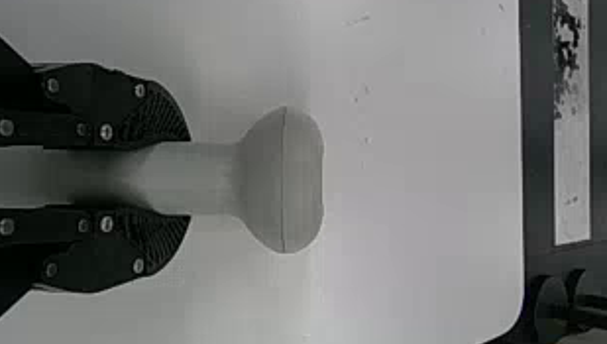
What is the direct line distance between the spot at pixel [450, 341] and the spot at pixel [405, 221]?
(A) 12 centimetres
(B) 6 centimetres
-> A
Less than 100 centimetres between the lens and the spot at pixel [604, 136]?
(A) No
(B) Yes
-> A
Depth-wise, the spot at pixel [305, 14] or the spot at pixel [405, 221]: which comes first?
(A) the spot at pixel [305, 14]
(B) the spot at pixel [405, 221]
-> A
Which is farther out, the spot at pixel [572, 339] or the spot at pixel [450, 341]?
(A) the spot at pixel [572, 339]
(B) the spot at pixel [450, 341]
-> A
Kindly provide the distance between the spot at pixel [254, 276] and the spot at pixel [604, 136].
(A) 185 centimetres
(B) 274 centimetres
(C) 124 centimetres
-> B
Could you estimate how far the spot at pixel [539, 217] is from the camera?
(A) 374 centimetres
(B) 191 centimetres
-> B
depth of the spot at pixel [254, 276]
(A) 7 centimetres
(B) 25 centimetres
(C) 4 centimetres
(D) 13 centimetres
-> B
